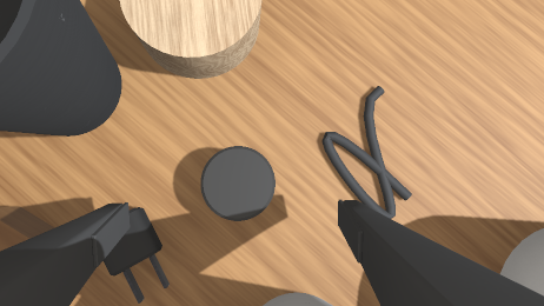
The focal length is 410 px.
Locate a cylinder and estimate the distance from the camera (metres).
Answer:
(238,183), 0.180 metres

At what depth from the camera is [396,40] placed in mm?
214

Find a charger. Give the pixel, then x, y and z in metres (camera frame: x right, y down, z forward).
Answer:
(136, 251), at (-0.059, 0.042, 0.178)

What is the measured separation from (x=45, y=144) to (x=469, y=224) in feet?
0.694

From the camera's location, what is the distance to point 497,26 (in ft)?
0.719

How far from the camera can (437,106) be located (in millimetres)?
212

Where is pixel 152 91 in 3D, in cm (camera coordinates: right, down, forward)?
(-6.0, -3.1, 20.2)

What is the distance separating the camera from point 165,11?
0.173 meters

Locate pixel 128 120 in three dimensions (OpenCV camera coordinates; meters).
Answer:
(-0.071, -0.016, 0.200)

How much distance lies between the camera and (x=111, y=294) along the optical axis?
192mm

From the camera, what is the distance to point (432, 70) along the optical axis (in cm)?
21.4

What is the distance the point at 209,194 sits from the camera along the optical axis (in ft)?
0.587

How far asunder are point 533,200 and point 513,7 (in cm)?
10.3

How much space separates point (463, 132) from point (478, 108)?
0.050ft

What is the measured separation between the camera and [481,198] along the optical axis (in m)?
0.209
